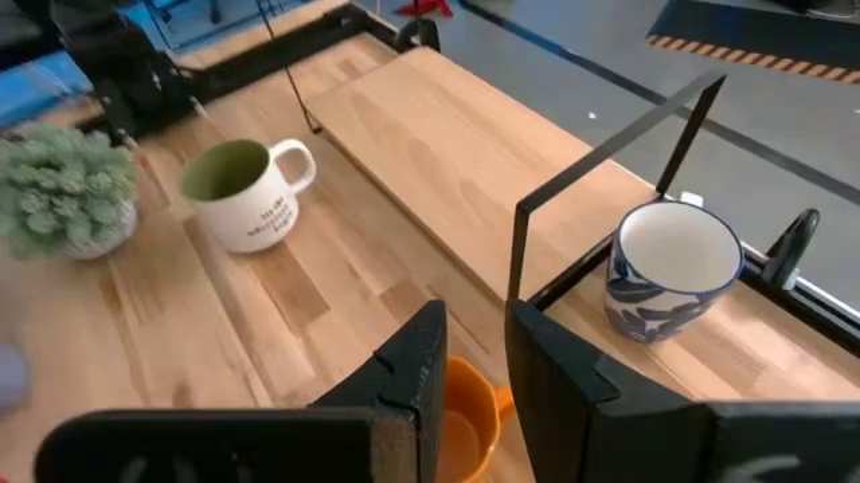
Question: In a mirror-image copy of this picture, where would the handle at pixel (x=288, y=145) be relative to the blue-rimmed white mug: left or right?
Answer: right

Question: Is it true or false that the handle lies on the side of the blue-rimmed white mug opposite the left?
Answer: false

Question: If this scene were split into depth-ordered layers for compositing, would the layer for the handle sit below the layer for the blue-rimmed white mug?
Answer: yes

Question: If pixel size alone were used to judge real size, would that method overestimate or underestimate the blue-rimmed white mug relative to the handle?
Answer: overestimate

